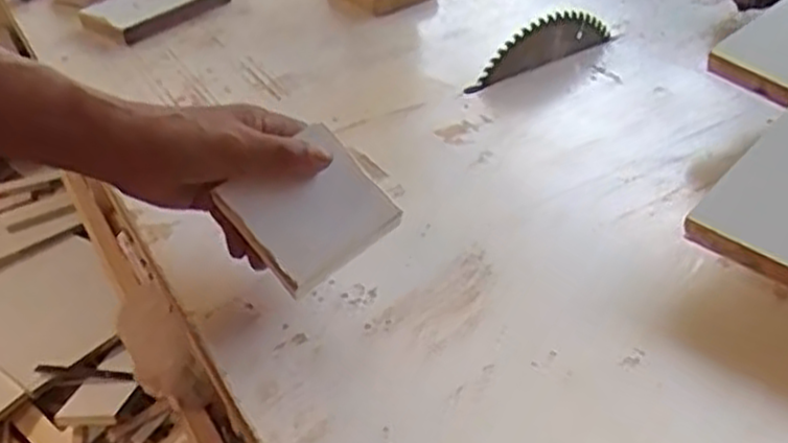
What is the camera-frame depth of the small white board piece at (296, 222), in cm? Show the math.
Edge pixels: (253, 249), (362, 168)
True span parallel to the image plane ≈ 7.8 cm
Span in the image = √((362 - 253)² + (249 - 168)²) = 136 px
Focal length ≈ 820 px
Depth = focal length × true span / span in the image = 820 × 7.8 / 136 = 47.0 cm
